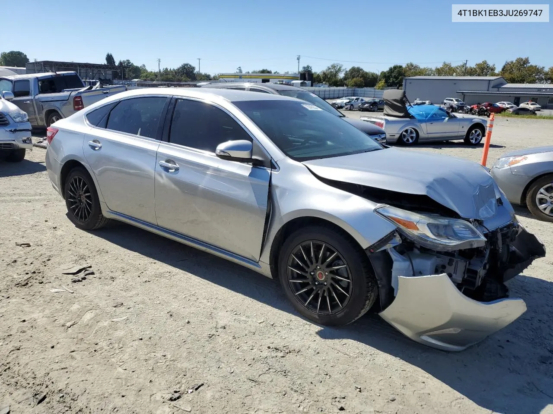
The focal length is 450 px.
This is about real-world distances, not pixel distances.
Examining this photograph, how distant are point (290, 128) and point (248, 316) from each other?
1665 millimetres

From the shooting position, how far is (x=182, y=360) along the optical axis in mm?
2930

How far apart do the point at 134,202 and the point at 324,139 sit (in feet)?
6.48

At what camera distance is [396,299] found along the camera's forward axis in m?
2.89

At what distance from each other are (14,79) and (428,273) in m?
15.2

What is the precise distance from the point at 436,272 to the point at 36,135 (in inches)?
579

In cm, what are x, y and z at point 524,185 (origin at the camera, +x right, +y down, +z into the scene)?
(354, -31, 647)

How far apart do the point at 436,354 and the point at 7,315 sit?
3.17 metres

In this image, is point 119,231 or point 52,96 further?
point 52,96

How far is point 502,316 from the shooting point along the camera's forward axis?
9.36 ft

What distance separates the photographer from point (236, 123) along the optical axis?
3869 millimetres

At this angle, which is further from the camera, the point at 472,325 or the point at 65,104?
the point at 65,104

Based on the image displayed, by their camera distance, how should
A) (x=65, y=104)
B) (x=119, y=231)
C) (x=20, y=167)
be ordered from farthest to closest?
1. (x=65, y=104)
2. (x=20, y=167)
3. (x=119, y=231)

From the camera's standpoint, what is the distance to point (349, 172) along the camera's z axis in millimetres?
3264

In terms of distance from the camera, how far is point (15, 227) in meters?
5.50

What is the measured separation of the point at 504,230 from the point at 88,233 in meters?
4.36

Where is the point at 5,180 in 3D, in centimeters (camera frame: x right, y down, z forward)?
(-490, -49, 819)

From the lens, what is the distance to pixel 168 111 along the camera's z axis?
4.39m

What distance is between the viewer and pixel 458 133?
1546cm

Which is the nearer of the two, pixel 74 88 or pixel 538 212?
pixel 538 212

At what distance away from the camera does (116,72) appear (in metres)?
40.7

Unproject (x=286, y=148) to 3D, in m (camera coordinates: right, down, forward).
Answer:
(0.08, -0.48, 3.68)

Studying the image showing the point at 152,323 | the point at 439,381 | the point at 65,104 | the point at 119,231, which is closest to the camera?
the point at 439,381
